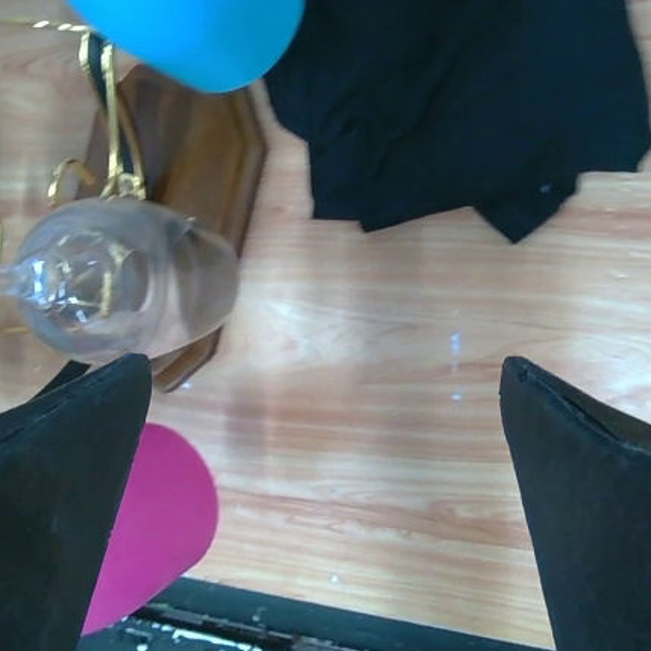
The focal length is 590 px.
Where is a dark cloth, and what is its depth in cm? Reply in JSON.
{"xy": [462, 70], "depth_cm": 32.1}
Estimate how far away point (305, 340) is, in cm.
38.9
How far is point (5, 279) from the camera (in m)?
0.197
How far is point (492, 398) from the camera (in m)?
0.353
